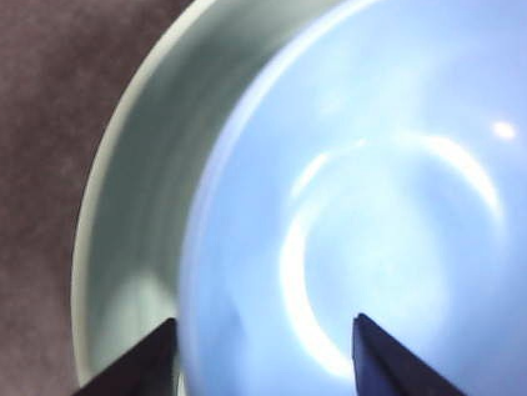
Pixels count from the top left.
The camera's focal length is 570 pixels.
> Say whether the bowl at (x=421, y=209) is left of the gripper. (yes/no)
no
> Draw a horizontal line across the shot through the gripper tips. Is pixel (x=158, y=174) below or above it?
above
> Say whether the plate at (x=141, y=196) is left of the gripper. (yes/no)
yes
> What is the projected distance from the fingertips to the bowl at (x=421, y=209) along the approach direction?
5.0 centimetres
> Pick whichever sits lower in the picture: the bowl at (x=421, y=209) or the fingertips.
the fingertips
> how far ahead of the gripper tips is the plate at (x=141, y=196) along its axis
3.0 centimetres
